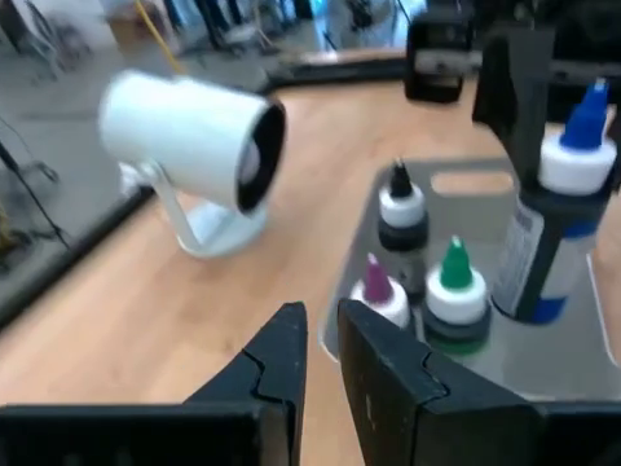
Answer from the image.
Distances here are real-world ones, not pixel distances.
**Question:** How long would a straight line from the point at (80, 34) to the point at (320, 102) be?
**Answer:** Straight line: 556.4 cm.

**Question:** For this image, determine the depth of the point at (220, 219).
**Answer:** I'd estimate 45.7 cm.

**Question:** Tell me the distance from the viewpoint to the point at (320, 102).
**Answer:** 70.0 cm, roughly.

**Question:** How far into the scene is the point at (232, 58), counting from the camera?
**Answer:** Roughly 410.4 cm from the viewpoint.

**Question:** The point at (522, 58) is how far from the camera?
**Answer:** 20.9 cm or so.

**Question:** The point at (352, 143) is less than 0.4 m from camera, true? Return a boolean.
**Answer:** False

